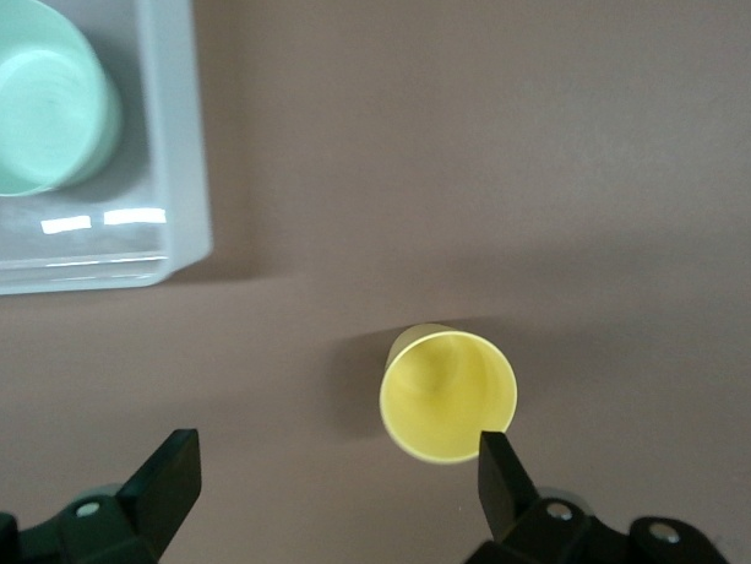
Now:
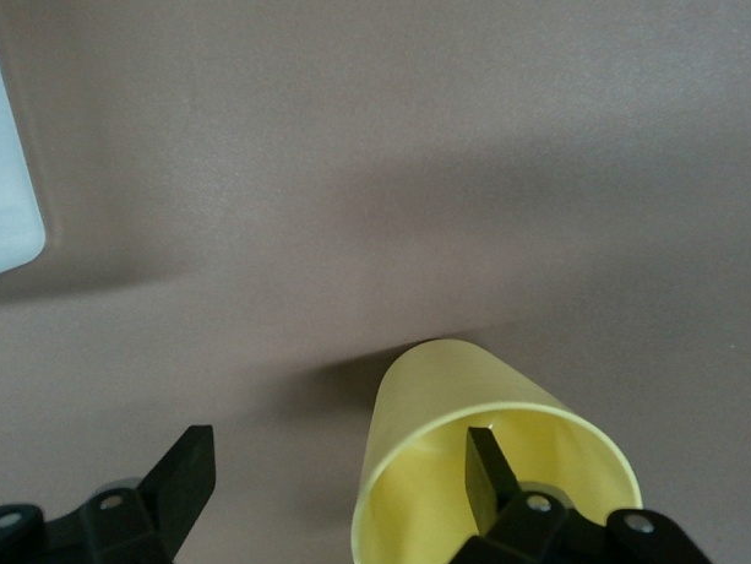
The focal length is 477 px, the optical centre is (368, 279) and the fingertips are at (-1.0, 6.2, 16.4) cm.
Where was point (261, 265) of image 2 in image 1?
[327, 273]
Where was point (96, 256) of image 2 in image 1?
[233, 260]
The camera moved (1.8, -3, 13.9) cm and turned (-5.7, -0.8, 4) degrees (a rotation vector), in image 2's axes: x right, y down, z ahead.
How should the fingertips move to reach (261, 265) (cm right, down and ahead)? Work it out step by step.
Match in image 1: (327, 273)
Lens distortion: small
With the camera's turn undone = (327, 273) rotated by (5.7, 0.8, -4) degrees = (331, 228)
Parallax in x = 331 - 261 = 70 px
Pixels from centre = 331 - 368 = -37 px
Depth = (focal length × move right - pixels from centre × move ahead) / parallax = (477 × 1.8 - (-37) × 13.9) / 70 = (858.6 - (-514.3)) / 70 = 1372.9 / 70 = 19.6 cm
Right of the camera = (x - centre x) × depth / focal length = (261 - 368) × 19.6 / 477 = -4.4 cm
Down from the camera = (y - centre y) × depth / focal length = (265 - 279) × 19.6 / 477 = -0.6 cm
Offset = (right, down, depth) - fingertips = (-4.4, -0.6, 19.6) - (-1.0, 6.2, 16.4) = (-3.4, -6.8, 3.2) cm
Would closing now pinch that exact spot? no
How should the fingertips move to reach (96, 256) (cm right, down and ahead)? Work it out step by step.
Match in image 1: (233, 260)
Lens distortion: small
With the camera's turn undone = (233, 260) rotated by (5.7, 0.8, -4) degrees = (236, 222)
Parallax in x = 236 - 96 = 140 px
Pixels from centre = 236 - 368 = -132 px
Depth = (focal length × move right - pixels from centre × move ahead) / parallax = (477 × 1.8 - (-132) × 13.9) / 140 = (858.6 - (-1834.8)) / 140 = 2693.4 / 140 = 19.2 cm
Right of the camera ≈ -11.1 cm
Down from the camera ≈ -0.9 cm
Offset = (right, down, depth) - fingertips = (-11.1, -0.9, 19.2) - (-1.0, 6.2, 16.4) = (-10.1, -7.1, 2.8) cm
Would closing now pinch that exact spot? no
